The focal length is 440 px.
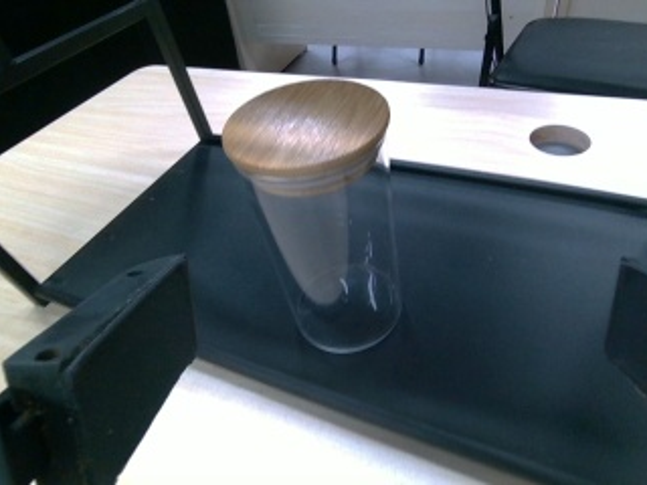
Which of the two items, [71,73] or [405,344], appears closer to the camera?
[405,344]

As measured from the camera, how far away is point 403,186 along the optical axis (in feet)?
1.086

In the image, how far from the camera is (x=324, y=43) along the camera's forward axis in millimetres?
1667

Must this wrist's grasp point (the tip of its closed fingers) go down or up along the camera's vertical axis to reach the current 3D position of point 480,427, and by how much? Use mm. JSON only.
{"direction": "down", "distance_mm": 80}

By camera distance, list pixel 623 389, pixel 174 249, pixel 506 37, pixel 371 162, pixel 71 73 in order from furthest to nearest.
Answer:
1. pixel 506 37
2. pixel 71 73
3. pixel 174 249
4. pixel 623 389
5. pixel 371 162

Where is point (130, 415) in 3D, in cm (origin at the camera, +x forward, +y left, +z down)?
(7.1, 3.0, 2.7)

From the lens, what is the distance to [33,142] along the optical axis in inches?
20.25

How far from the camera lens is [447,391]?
21.6 centimetres

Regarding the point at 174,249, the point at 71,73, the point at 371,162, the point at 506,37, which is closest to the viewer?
the point at 371,162

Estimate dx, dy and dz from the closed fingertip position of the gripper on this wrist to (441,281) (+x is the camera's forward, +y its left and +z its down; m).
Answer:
(0.152, -0.054, 0.018)

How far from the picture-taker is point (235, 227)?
33.3 cm

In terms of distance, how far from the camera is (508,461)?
0.605 ft

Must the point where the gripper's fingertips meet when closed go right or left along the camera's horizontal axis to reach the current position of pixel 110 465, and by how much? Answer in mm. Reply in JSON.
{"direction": "left", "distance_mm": 49}

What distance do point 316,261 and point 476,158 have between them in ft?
0.760

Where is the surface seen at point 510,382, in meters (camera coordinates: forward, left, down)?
(0.212, -0.094, 0.070)

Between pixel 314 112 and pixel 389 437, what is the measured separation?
0.516 ft

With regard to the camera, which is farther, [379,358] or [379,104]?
[379,358]

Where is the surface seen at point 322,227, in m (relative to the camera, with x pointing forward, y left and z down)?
(0.176, 0.000, -0.006)

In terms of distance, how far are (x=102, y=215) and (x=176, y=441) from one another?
23.1 cm

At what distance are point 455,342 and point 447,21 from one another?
147.0 cm

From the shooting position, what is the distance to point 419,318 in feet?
0.814

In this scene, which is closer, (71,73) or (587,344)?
(587,344)

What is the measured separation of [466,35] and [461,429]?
1.513m

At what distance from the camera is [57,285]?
319 millimetres

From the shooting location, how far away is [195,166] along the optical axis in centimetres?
40.1

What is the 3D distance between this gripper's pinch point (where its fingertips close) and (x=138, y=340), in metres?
0.062

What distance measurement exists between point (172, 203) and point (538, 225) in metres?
0.279
